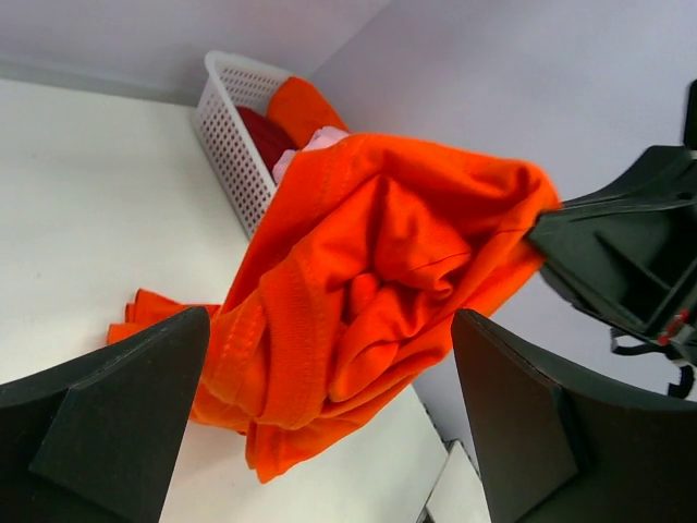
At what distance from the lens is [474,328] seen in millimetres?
123

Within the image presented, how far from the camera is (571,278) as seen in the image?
0.651ft

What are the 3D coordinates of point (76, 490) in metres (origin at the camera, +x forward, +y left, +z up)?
(0.078, 0.050, -0.041)

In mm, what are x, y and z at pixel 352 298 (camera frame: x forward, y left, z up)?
(186, -3, -13)

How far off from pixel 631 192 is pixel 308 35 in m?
0.618

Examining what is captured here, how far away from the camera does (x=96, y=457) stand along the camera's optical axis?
8.4cm

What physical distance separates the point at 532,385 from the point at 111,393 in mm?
87

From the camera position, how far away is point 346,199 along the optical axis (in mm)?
182

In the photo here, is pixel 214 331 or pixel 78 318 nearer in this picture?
pixel 214 331

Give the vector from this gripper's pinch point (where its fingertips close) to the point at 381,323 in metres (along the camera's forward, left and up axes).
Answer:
(0.030, -0.021, -0.006)

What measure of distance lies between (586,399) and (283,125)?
65.0cm

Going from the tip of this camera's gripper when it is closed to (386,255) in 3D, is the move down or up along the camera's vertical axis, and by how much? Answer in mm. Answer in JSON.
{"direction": "up", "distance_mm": 22}

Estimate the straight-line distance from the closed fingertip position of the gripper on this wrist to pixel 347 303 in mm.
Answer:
39

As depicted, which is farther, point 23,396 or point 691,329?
point 691,329

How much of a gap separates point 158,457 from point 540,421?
93mm

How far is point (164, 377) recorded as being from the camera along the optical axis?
114mm

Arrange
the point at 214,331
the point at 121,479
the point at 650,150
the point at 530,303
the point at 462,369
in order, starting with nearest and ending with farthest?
the point at 121,479 < the point at 462,369 < the point at 214,331 < the point at 650,150 < the point at 530,303

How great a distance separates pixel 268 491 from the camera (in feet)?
1.486

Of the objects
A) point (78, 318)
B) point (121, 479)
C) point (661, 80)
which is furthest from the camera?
point (661, 80)

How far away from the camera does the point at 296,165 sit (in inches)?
7.08

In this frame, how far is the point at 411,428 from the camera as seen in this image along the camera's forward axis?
0.701 metres

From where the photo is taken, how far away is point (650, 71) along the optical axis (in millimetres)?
560

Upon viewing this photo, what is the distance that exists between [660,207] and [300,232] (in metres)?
0.162

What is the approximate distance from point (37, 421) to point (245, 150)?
509mm

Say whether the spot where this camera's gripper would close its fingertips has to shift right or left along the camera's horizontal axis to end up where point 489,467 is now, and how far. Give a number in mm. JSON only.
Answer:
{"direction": "right", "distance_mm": 44}

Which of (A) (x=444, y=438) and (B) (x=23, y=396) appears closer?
(B) (x=23, y=396)

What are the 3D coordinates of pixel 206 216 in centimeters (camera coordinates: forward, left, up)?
(56.1, 18.2, 6.8)
